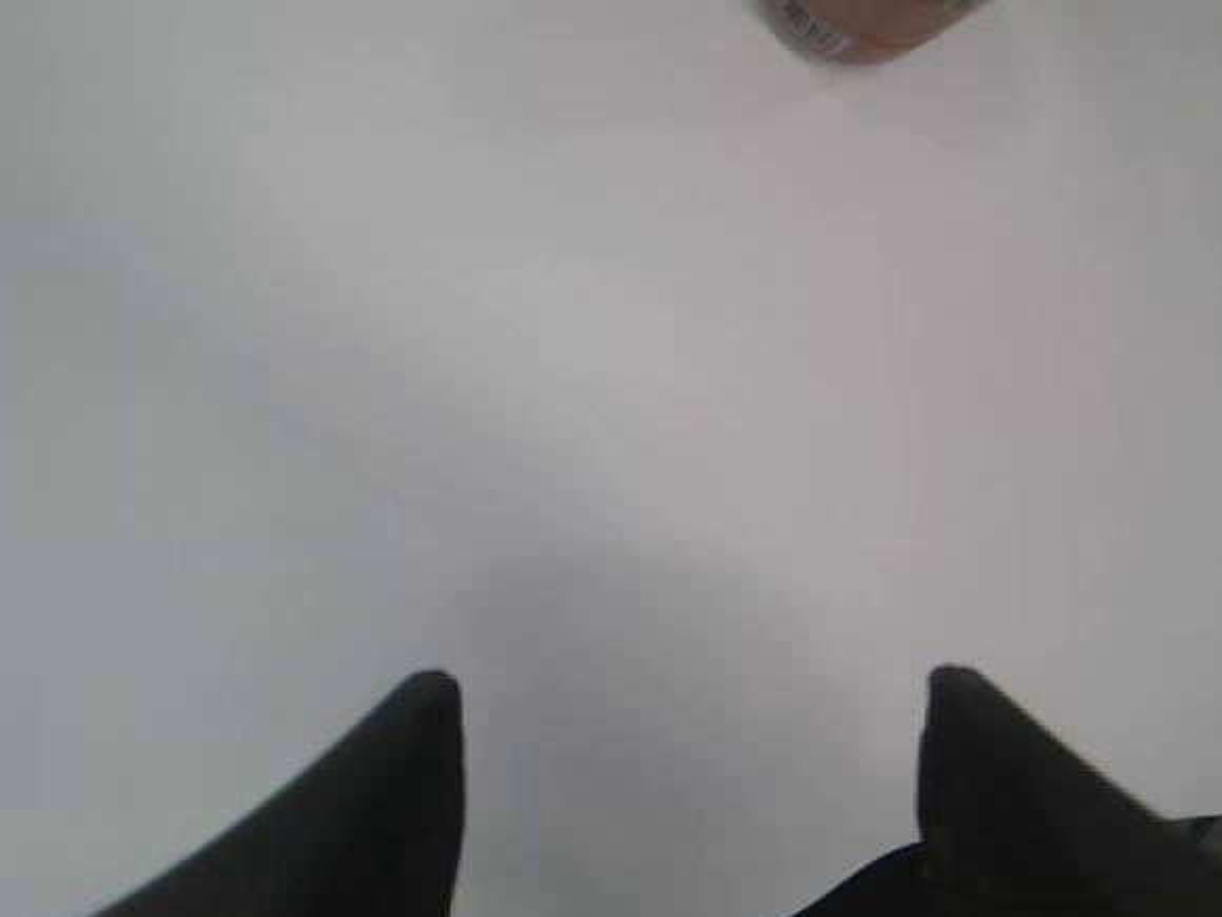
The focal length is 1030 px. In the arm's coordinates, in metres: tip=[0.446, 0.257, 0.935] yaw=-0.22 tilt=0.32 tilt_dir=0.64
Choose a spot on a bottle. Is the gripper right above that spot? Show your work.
Bottle: at (839, 41)
Spot straight below the gripper: (555, 506)
Gap right in the image ~ 0.070 m
Gap up in the image ~ 0.121 m
Image right, in the arm's axes = (cos(yaw), sin(yaw)) = (cos(-0.22), sin(-0.22)) = (0.976, -0.218)
Image up, in the arm's axes = (-sin(yaw), cos(yaw)) = (0.218, 0.976)
Move = gap right * image right + gap up * image up = 0.070 * (0.976, -0.218) + 0.121 * (0.218, 0.976) = (0.095, 0.103) m
Goal = tip + move = (0.446, 0.257) + (0.095, 0.103) = (0.541, 0.360) m
Length of the move = sqrt(0.095**2 + 0.103**2) = 0.140 m
Lined up (within 0.02 m)? 0.140 >= 0.02, so no
